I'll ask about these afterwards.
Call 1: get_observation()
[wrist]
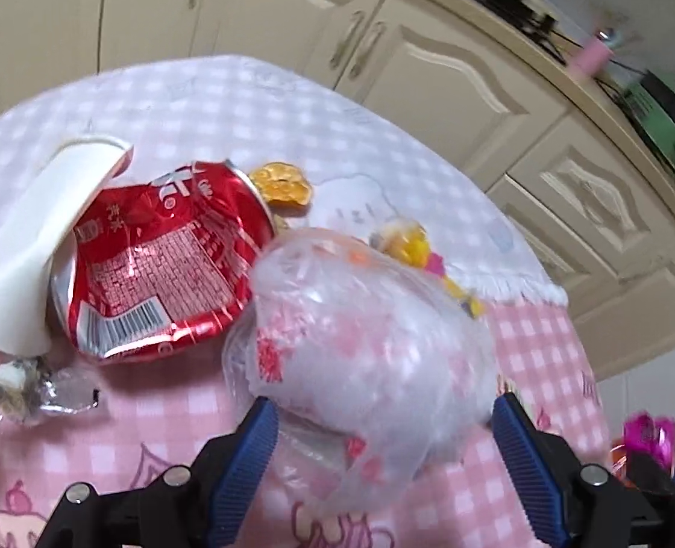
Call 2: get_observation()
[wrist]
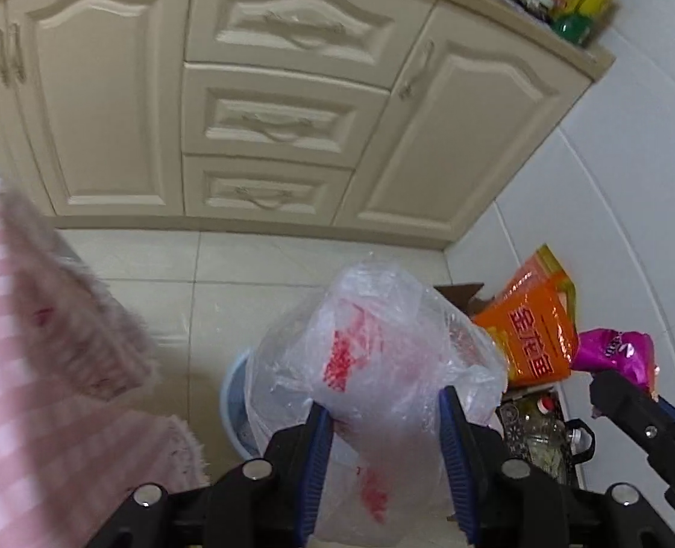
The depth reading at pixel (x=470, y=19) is 525 millimetres.
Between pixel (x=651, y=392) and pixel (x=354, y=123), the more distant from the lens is pixel (x=354, y=123).
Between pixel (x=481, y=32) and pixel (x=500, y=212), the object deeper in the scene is pixel (x=500, y=212).
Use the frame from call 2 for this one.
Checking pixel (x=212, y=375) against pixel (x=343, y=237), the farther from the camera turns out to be pixel (x=343, y=237).
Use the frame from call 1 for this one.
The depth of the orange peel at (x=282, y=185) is 208 millimetres.
